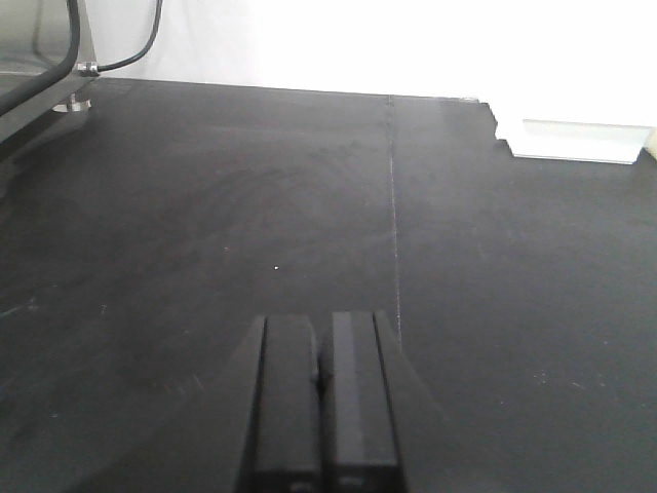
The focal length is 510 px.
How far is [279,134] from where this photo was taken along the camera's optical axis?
62.2 centimetres

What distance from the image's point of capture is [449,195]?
49.7cm

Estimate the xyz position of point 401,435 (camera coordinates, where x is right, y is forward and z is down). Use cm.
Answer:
(1.2, 7.2, 3.0)

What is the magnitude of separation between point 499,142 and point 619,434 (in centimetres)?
40.2

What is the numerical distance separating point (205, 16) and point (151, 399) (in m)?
0.606

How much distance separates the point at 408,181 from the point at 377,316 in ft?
1.404

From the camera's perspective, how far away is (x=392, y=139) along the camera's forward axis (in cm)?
61.6

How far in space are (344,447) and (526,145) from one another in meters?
0.554

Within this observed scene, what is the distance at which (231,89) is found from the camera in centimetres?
75.9

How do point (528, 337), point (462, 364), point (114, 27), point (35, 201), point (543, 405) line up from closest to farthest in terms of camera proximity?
1. point (543, 405)
2. point (462, 364)
3. point (528, 337)
4. point (35, 201)
5. point (114, 27)

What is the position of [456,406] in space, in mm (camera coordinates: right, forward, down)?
(79, 287, 102)

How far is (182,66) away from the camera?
0.776 m

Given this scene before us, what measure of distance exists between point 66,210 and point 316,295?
0.823 ft

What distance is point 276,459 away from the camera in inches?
2.83

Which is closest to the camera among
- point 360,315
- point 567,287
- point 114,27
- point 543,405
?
point 360,315

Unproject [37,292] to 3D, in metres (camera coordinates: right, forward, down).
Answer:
(-0.198, 0.360, 0.047)

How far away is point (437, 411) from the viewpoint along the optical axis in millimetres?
78

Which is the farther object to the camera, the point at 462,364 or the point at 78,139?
the point at 78,139

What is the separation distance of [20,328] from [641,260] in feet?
1.531

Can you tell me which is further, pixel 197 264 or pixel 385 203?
pixel 385 203

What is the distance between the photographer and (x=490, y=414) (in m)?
0.283

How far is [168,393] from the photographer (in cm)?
28.9
